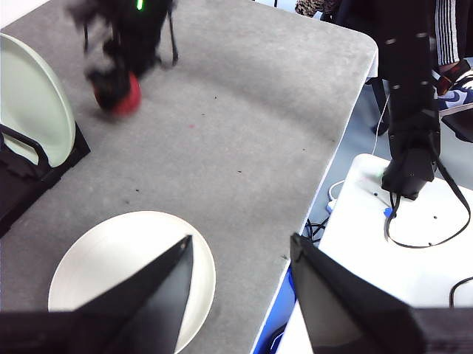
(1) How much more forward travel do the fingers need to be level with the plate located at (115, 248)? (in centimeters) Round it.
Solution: 28 centimeters
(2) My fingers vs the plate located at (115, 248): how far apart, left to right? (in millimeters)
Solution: 174 millimeters to the left
